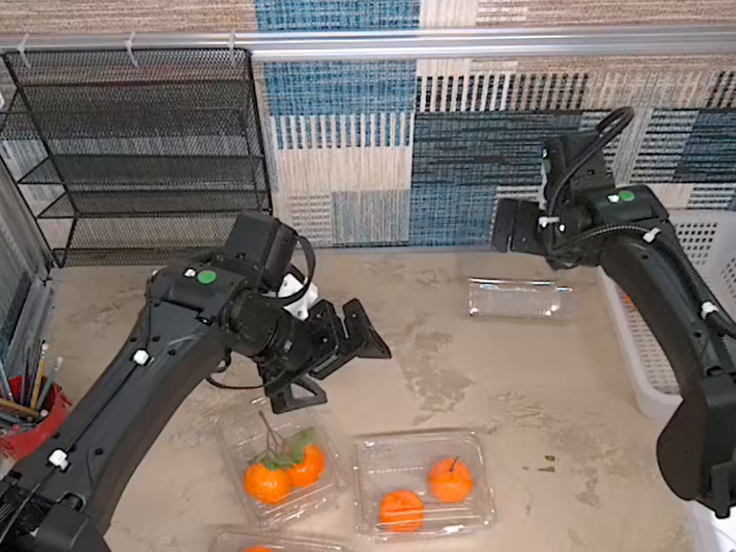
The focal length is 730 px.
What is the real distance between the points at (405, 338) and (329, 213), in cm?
25.9
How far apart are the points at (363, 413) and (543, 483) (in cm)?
26.2
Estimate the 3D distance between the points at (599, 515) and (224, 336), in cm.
59.8
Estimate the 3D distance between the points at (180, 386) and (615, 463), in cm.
65.7
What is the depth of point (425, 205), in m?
1.21
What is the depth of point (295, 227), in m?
1.23
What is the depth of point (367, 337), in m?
0.72
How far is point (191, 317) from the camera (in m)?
0.57
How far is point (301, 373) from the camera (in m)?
0.73
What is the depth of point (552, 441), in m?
1.00
